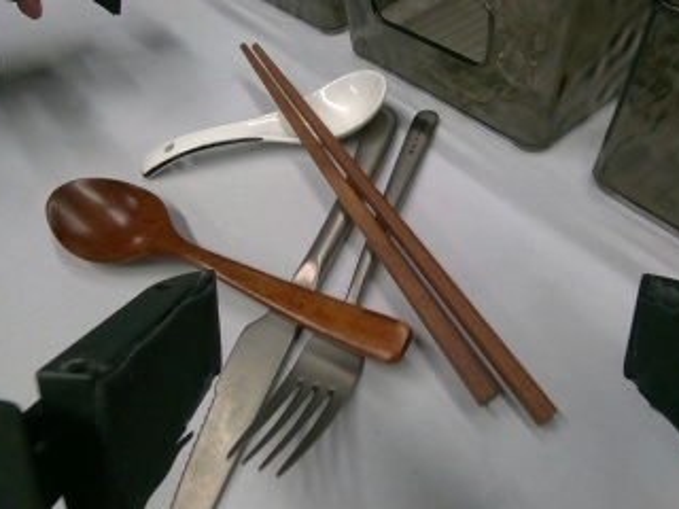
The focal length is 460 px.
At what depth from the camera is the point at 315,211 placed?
0.212m

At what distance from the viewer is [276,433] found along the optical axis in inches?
5.94

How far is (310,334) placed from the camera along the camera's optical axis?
0.565 feet

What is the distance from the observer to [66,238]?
0.211 metres

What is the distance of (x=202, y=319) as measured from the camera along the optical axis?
0.276ft

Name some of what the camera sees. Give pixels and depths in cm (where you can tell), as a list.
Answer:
- knife [242, 391]: 16.1 cm
- wooden spoon [211, 264]

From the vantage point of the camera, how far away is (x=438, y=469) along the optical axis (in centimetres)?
13.6

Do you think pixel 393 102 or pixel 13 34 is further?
pixel 13 34

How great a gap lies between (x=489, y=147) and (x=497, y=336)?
0.106 metres

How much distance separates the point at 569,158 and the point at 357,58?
0.149 metres

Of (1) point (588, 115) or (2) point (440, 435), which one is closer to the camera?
(2) point (440, 435)

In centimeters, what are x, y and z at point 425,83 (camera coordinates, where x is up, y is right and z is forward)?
(9.3, 4.7, 24.7)

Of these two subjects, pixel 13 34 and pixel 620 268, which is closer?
pixel 620 268

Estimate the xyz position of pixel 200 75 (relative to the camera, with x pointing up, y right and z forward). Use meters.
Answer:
(0.117, -0.090, 0.309)

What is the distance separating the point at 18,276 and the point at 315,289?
0.468 feet

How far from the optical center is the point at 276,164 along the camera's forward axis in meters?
0.238

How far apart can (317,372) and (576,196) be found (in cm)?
13.2

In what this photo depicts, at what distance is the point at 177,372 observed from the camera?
7.7 centimetres
